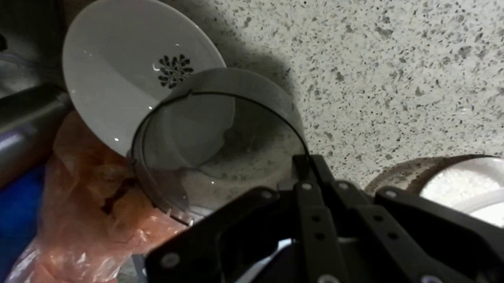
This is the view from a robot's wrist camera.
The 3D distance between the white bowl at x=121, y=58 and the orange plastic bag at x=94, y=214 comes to 16 cm.
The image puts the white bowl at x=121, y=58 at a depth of 28 cm.
